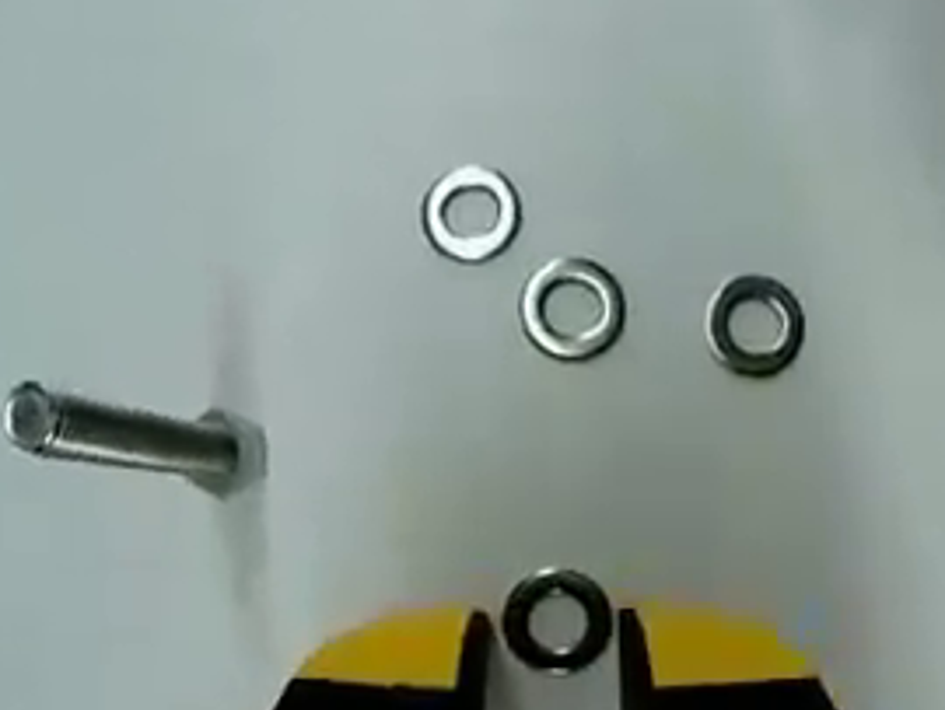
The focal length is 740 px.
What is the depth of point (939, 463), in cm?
12.8
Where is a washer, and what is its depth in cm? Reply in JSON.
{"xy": [572, 344], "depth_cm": 13.6}
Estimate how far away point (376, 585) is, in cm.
12.6
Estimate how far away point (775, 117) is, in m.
0.150
